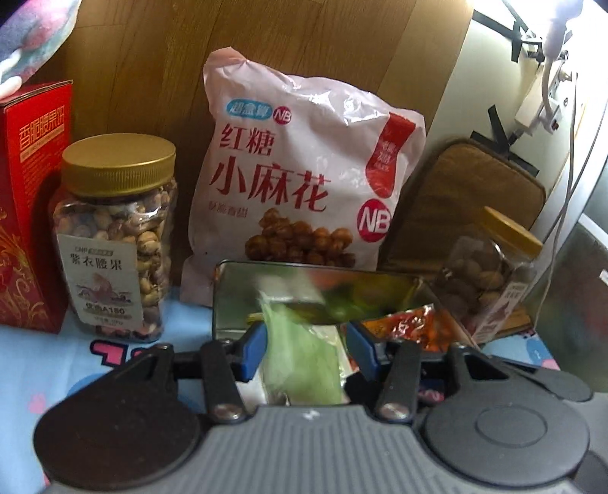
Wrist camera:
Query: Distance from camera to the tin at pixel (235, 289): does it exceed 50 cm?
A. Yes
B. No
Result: B
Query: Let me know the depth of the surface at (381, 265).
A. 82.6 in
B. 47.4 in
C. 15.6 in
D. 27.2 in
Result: C
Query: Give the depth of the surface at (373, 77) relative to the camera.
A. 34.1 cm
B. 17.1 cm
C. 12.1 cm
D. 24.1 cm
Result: D
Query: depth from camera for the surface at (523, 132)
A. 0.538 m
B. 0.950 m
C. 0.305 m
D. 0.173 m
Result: C
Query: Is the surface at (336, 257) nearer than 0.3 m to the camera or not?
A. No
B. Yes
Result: B
